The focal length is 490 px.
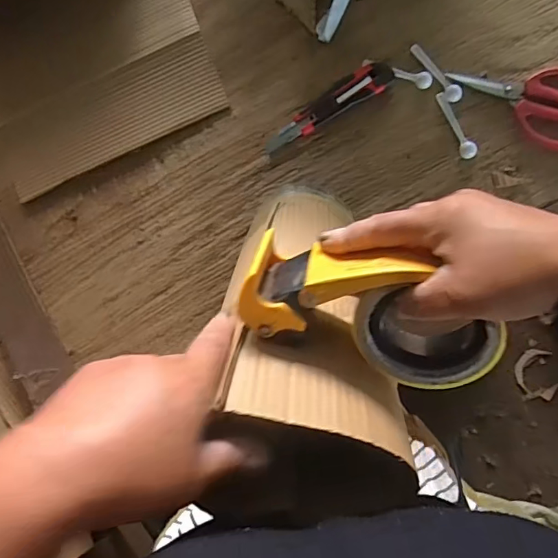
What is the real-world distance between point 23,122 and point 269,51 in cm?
37.3

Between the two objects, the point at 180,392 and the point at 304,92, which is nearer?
the point at 180,392

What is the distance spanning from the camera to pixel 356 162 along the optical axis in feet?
2.119

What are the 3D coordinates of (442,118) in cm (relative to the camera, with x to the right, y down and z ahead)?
(21.0, -20.6, 62.7)

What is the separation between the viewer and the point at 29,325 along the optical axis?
0.724m

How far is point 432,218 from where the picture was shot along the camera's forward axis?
277mm

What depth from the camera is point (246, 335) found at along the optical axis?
1.068 feet

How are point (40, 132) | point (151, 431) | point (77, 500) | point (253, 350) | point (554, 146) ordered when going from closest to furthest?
point (77, 500) → point (151, 431) → point (253, 350) → point (554, 146) → point (40, 132)

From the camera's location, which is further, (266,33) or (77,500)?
(266,33)

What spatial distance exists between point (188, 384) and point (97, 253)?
49.9cm

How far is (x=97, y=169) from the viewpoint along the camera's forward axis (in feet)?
2.308

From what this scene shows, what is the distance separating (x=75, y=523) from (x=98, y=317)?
532 millimetres

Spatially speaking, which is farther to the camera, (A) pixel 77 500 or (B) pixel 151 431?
(B) pixel 151 431

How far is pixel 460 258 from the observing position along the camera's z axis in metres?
0.264

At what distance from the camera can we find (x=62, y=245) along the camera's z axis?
711mm

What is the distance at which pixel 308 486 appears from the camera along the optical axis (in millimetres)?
332

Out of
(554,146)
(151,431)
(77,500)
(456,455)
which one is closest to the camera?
(77,500)

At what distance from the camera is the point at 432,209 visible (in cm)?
27.9

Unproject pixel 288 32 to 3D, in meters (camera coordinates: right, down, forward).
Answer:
(0.012, -0.327, 0.649)

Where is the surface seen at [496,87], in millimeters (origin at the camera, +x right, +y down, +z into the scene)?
(270, -238, 607)

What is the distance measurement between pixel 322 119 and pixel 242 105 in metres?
0.114

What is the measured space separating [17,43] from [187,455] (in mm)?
680

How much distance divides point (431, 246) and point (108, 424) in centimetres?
19.8
